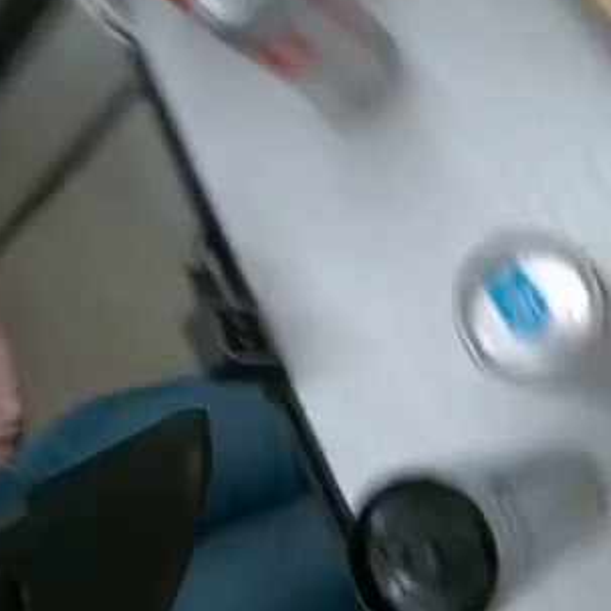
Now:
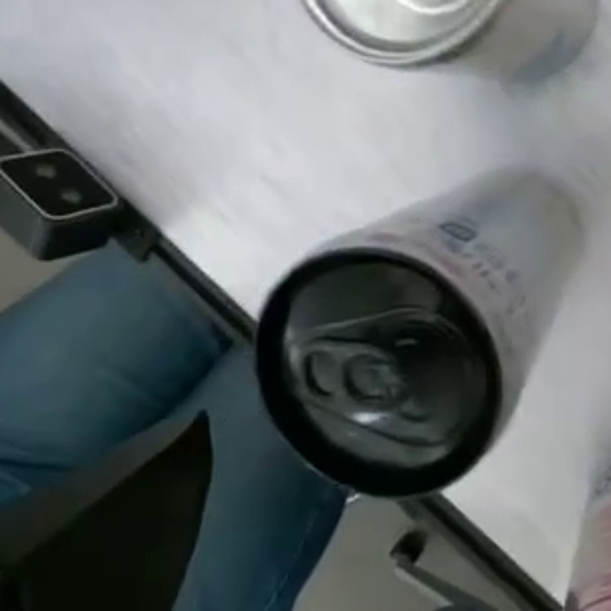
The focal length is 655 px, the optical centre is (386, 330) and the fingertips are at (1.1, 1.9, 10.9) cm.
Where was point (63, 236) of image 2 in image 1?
[230, 369]
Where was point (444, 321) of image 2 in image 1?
[473, 538]
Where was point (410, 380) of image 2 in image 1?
[441, 568]
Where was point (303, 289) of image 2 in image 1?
[396, 493]
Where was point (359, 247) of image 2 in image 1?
[440, 478]
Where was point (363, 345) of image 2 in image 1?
[423, 538]
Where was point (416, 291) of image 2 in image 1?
[462, 515]
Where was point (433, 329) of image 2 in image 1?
[465, 541]
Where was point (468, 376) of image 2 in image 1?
[476, 575]
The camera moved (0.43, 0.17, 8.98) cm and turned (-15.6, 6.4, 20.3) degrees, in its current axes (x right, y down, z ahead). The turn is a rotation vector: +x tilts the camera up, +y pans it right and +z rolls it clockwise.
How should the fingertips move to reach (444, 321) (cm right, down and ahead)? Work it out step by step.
Same point in image 1: (473, 538)
Lens distortion: small, but the parallax is too slight for a reliable depth
Depth by eye ≈ 12.5 cm
Right of the camera = (x - centre x) * depth / focal length = (444 - 386) * 12.5 / 655 = 1.1 cm
Down from the camera = (y - centre y) * depth / focal length = (321 - 330) * 12.5 / 655 = -0.2 cm
From the fingertips = (right, down, depth) - fingertips = (1.1, -0.2, 12.5) - (1.1, 1.9, 10.9) = (0.0, -2.1, 1.6) cm
Is that point where the fingertips would close? no
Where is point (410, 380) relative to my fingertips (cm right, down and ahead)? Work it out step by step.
Same point in image 1: (441, 568)
Lens distortion: small, but the parallax is too slight for a reliable depth
Depth by eye ≈ 13.0 cm
Right of the camera = (x - centre x) * depth / focal length = (410 - 386) * 13.0 / 655 = 0.5 cm
Down from the camera = (y - centre y) * depth / focal length = (380 - 330) * 13.0 / 655 = 1.0 cm
From the fingertips = (right, down, depth) - fingertips = (0.5, 1.0, 13.0) - (1.1, 1.9, 10.9) = (-0.6, -0.9, 2.1) cm
Is that point where the fingertips would close? no
